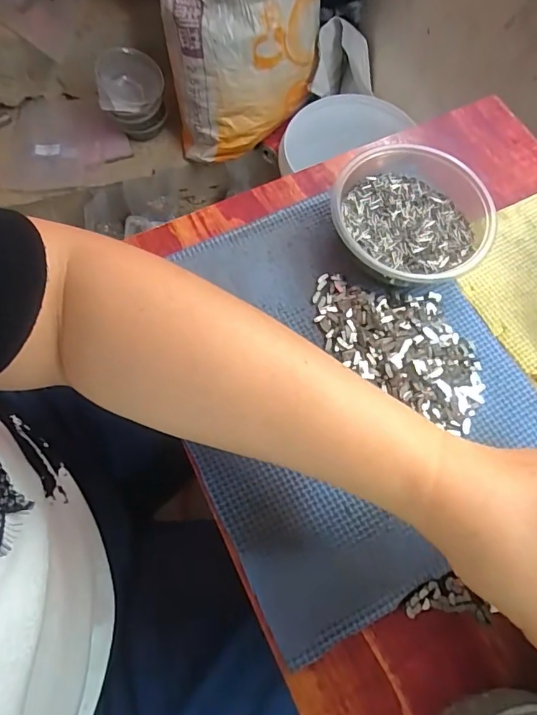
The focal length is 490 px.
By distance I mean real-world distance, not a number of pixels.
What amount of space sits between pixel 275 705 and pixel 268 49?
0.917 m

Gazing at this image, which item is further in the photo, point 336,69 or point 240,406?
point 336,69

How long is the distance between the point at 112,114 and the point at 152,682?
37.13 inches

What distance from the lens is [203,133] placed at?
0.970m

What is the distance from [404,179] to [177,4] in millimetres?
721

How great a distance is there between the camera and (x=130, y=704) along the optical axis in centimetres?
38.5

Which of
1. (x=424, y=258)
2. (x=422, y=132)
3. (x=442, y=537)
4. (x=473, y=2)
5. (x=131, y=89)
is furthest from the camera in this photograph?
(x=131, y=89)

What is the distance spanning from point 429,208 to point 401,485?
23.3 cm

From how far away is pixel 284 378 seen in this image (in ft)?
0.764

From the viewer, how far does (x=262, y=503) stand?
0.320 metres

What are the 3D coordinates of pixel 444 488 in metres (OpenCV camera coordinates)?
(0.074, 0.054, 0.219)

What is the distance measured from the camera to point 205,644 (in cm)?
40.4

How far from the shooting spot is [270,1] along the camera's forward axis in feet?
2.642

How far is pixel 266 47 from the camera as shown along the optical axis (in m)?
0.824

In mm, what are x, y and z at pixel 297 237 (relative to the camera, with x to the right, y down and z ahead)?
(23, -98, 391)

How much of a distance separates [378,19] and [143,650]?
114.3cm

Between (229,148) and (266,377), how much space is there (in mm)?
877

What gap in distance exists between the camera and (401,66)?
948 millimetres

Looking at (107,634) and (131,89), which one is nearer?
(107,634)

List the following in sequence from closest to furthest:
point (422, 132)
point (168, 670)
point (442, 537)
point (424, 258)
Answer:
point (442, 537)
point (424, 258)
point (168, 670)
point (422, 132)

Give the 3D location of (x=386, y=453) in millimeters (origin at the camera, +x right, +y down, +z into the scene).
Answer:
(51, 41, 223)

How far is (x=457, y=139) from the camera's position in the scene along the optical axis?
1.452ft

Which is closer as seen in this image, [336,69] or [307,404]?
[307,404]
